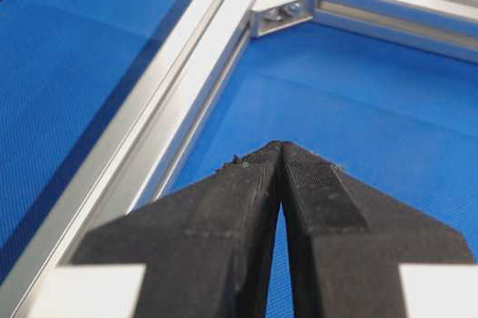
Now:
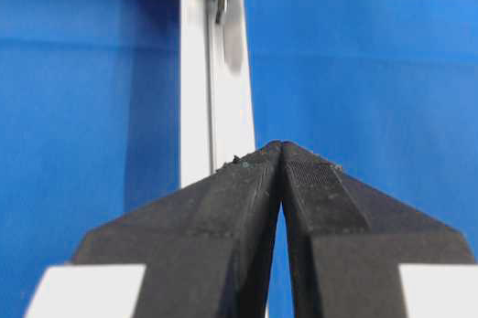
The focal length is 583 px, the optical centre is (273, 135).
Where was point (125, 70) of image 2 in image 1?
out of view
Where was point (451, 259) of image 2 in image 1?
on the gripper
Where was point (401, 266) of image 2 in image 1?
on the gripper
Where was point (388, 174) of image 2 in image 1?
out of view
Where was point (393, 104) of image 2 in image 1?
out of view
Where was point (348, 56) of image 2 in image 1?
out of view
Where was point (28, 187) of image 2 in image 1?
out of view
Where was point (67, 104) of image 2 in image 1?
out of view
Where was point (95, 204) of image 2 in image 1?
out of view
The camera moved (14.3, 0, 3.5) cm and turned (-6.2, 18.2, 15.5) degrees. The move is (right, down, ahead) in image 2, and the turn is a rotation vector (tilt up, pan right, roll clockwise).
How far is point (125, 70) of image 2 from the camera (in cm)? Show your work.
Same point in image 1: out of view, so can't triangulate
Estimated depth ≈ 27.9 cm
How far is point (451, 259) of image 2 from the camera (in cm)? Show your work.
Same point in image 1: it moves with the camera, so can't triangulate
Estimated depth ≈ 7.0 cm
